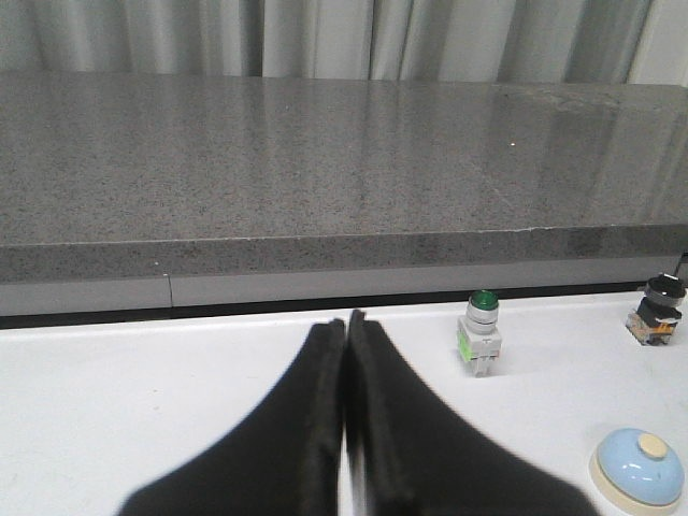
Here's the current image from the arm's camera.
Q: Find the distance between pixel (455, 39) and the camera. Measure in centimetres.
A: 113.5 centimetres
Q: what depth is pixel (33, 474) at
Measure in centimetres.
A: 38.4 centimetres
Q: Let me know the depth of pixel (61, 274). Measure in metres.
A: 0.493 metres
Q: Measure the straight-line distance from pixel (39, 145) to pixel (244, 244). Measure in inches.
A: 13.9 inches
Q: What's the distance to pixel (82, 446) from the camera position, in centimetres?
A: 40.8 centimetres
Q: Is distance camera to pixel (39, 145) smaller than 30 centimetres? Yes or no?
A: No
